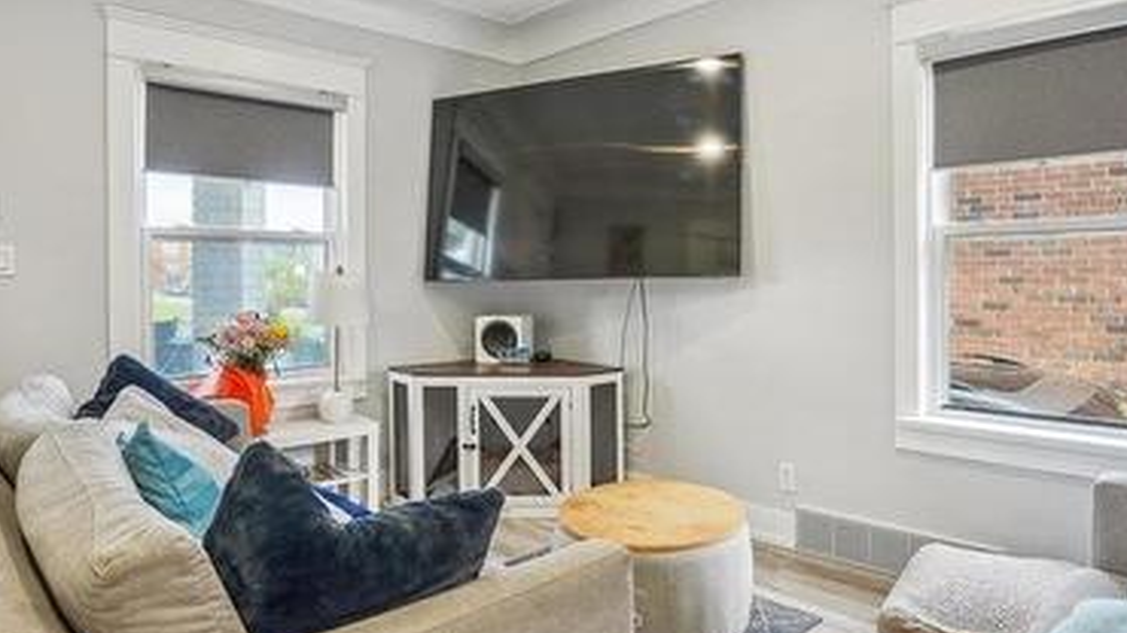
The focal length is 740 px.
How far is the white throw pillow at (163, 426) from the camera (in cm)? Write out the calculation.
Edges: (111, 404), (234, 466)
Physical size ≈ 35.4 cm
Apparent size = sqrt((234 - 111)^2 + (466 - 404)^2) = 138 px
Depth = focal length * physical size / apparent size = 740 * 35.4 / 138 = 189.8 cm
